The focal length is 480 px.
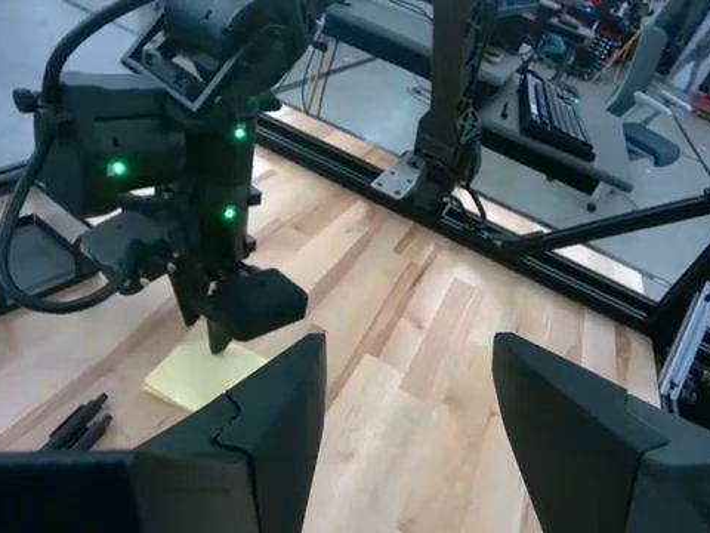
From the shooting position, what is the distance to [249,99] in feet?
0.944

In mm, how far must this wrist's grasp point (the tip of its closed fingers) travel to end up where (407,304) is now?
443

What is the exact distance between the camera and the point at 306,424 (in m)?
0.085

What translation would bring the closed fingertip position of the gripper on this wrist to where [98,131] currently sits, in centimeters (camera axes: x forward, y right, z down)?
(14.4, -14.7, -9.1)

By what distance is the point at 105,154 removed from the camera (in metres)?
0.256

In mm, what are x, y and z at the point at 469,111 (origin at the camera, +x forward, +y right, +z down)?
(586, 141, -190)

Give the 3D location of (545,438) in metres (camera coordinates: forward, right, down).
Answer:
(0.080, 0.032, 0.029)

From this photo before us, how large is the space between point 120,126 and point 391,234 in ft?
1.419

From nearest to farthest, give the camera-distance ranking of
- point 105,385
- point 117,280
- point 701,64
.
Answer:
1. point 117,280
2. point 105,385
3. point 701,64

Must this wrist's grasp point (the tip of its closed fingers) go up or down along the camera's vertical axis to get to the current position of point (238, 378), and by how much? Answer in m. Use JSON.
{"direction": "down", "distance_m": 0.074}

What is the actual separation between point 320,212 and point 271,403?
585 millimetres

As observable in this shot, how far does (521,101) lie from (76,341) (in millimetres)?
1016

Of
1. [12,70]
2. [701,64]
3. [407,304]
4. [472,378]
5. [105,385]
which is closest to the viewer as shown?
[105,385]

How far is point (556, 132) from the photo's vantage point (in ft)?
3.174

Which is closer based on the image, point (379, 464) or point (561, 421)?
point (561, 421)

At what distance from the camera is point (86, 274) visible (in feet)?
1.452

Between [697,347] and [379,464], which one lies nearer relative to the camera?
[379,464]

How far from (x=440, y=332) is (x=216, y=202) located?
0.975 ft

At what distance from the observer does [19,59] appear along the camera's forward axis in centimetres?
245.6

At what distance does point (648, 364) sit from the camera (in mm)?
592

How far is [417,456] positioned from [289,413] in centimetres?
35.5

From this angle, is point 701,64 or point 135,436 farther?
point 701,64

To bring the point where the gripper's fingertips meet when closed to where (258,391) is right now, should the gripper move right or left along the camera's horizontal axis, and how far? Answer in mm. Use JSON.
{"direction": "left", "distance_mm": 28}

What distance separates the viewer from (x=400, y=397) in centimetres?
43.8

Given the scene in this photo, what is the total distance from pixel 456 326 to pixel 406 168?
0.303 metres

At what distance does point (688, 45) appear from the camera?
13.568ft

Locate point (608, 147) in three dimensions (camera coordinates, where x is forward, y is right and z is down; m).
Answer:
(1.056, 0.569, -0.267)
